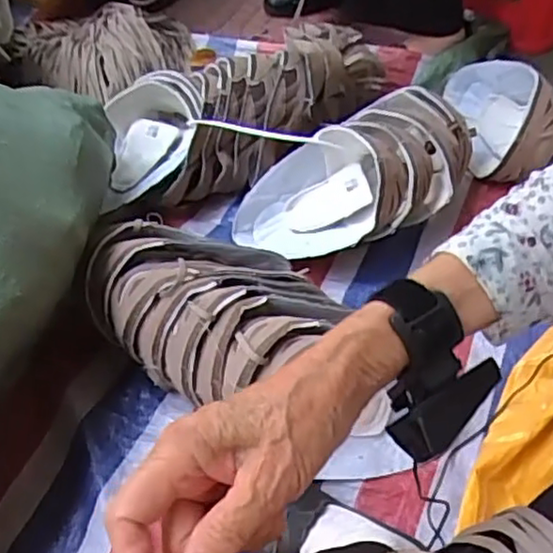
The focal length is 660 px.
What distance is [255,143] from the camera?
3.364 feet

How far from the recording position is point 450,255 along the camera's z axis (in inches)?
14.11

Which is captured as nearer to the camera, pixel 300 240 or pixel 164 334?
pixel 164 334

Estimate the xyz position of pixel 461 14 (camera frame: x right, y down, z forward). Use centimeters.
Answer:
(37.7, -53.3, 138.3)

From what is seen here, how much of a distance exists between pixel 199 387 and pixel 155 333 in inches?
3.29

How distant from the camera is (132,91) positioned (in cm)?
104.9

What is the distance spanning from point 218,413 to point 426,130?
2.518ft

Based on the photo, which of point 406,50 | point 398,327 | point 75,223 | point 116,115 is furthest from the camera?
point 406,50

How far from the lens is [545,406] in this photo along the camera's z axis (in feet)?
2.72

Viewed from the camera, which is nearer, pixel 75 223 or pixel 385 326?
pixel 385 326

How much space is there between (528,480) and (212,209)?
613 millimetres

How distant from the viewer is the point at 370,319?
337mm

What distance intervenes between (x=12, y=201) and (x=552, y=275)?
57.1cm

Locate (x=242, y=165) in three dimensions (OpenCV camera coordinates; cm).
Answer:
(-5.4, -17.3, 105.1)

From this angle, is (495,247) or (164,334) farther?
(164,334)

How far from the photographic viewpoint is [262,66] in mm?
1065

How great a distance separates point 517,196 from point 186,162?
698mm

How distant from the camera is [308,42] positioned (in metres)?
1.03

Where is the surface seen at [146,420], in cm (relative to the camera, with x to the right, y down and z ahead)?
(-16.7, 18.5, 84.2)

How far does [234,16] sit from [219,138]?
55.7 centimetres

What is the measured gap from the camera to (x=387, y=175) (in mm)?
929

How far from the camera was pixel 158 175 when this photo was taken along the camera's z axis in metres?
1.01

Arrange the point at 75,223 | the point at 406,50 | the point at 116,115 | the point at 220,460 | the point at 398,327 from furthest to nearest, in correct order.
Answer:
the point at 406,50 > the point at 116,115 > the point at 75,223 > the point at 398,327 > the point at 220,460
